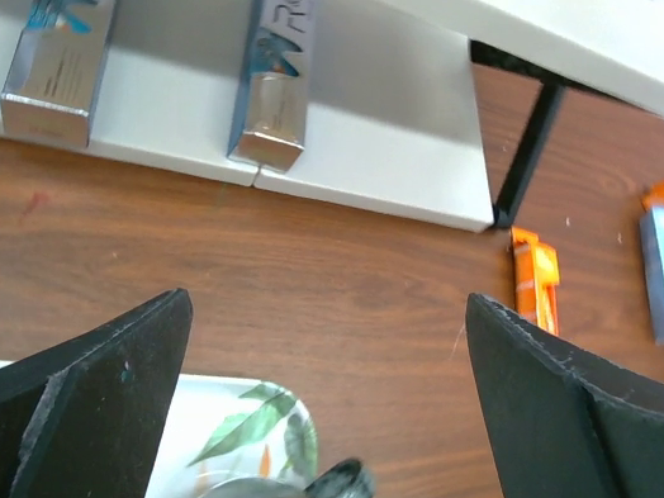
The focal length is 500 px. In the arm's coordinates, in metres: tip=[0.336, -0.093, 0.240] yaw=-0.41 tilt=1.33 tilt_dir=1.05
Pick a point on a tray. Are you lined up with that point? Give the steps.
Tray: at (232, 427)
Going straight down, the gripper lands at: (207, 394)
Gap right in the picture: about 0.020 m
Gap up in the picture: about -0.020 m
Picture right, in the arm's axes = (cos(yaw), sin(yaw)) = (cos(-0.41), sin(-0.41)) = (0.917, -0.399)
Picture up, in the arm's axes = (-sin(yaw), cos(yaw)) = (0.399, 0.917)
Move = gap right * picture right + gap up * picture up = 0.020 * (0.917, -0.399) + (-0.020) * (0.399, 0.917) = (0.010, -0.026) m
New position = tip + move = (0.336, -0.093) + (0.010, -0.026) = (0.346, -0.119) m
Length of the move = sqrt(0.010^2 + (-0.026)^2) = 0.028 m
Lined up (within 0.02 m)? 0.028 >= 0.02, so no
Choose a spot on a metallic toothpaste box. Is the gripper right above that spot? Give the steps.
Metallic toothpaste box: at (48, 96)
Going straight down, the gripper lands at: (207, 394)
Gap right in the picture: about -0.124 m
Gap up in the picture: about 0.155 m
Picture right, in the arm's axes = (cos(yaw), sin(yaw)) = (cos(-0.41), sin(-0.41)) = (0.917, -0.399)
Picture up, in the arm's axes = (-sin(yaw), cos(yaw)) = (0.399, 0.917)
Move = gap right * picture right + gap up * picture up = -0.124 * (0.917, -0.399) + 0.155 * (0.399, 0.917) = (-0.052, 0.192) m
New position = tip + move = (0.336, -0.093) + (-0.052, 0.192) = (0.284, 0.099) m
Length of the move = sqrt((-0.052)^2 + 0.192^2) = 0.199 m
Lined up (within 0.02 m)? 0.199 >= 0.02, so no
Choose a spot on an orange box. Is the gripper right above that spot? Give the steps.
Orange box: at (536, 259)
Going straight down, the gripper lands at: (207, 394)
Gap right in the picture: about 0.291 m
Gap up in the picture: about 0.135 m
Picture right, in the arm's axes = (cos(yaw), sin(yaw)) = (cos(-0.41), sin(-0.41)) = (0.917, -0.399)
Picture up, in the arm's axes = (-sin(yaw), cos(yaw)) = (0.399, 0.917)
Move = gap right * picture right + gap up * picture up = 0.291 * (0.917, -0.399) + 0.135 * (0.399, 0.917) = (0.321, 0.008) m
New position = tip + move = (0.336, -0.093) + (0.321, 0.008) = (0.657, -0.085) m
Length of the move = sqrt(0.321^2 + 0.008^2) = 0.321 m
Lined up (within 0.02 m)? 0.321 >= 0.02, so no
